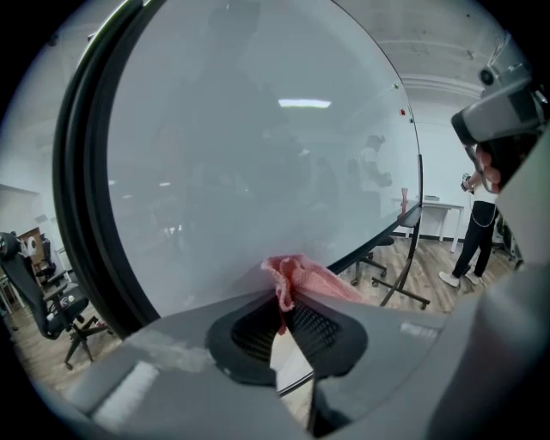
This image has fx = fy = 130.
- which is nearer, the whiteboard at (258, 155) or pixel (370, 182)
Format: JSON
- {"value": "whiteboard at (258, 155)"}
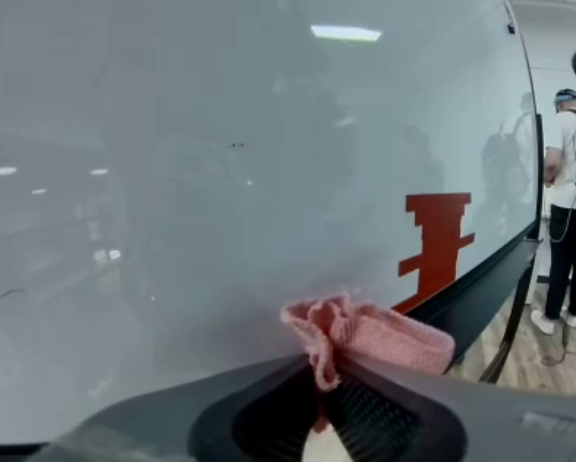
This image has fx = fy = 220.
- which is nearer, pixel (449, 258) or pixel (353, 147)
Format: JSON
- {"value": "pixel (353, 147)"}
